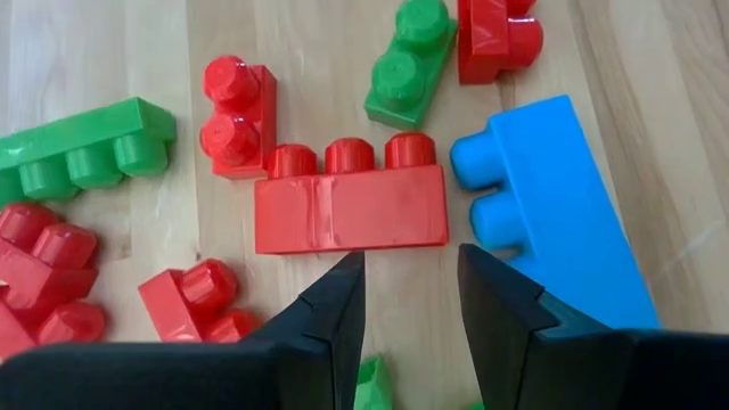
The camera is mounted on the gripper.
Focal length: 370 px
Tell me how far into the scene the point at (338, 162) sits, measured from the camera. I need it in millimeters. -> approx. 188 mm
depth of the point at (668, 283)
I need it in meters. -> approx. 0.181 m
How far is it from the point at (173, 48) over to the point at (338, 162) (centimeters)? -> approx. 15.4 cm
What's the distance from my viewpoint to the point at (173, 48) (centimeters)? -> approx. 24.6 cm
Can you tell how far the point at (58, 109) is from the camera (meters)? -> approx. 0.252 m
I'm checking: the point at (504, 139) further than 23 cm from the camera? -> no
